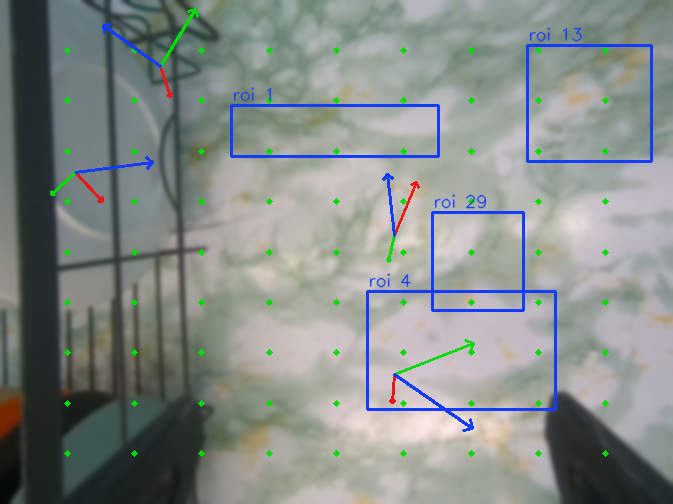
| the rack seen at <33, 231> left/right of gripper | left |
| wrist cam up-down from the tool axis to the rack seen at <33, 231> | 24mm up |
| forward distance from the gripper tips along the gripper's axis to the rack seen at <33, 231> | 50mm |
